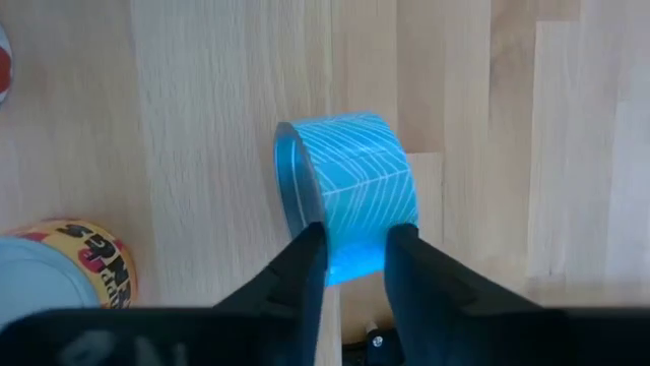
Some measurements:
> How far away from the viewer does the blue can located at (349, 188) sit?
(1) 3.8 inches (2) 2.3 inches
(1) 3.8 inches
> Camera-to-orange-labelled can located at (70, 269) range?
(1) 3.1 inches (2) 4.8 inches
(2) 4.8 inches
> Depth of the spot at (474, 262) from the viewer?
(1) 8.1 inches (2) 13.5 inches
(2) 13.5 inches
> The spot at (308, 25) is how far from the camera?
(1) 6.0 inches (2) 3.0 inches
(1) 6.0 inches
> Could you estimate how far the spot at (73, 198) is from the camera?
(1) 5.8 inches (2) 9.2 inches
(1) 5.8 inches
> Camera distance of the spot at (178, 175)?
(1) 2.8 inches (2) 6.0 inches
(2) 6.0 inches
